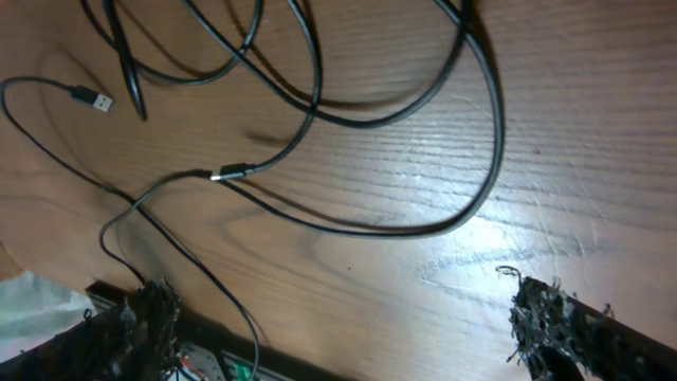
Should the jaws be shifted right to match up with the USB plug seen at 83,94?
no
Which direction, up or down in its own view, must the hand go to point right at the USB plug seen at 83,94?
up
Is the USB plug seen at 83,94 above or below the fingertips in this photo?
above
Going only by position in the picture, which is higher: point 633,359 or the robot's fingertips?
the robot's fingertips
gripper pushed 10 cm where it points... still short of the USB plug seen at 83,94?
yes
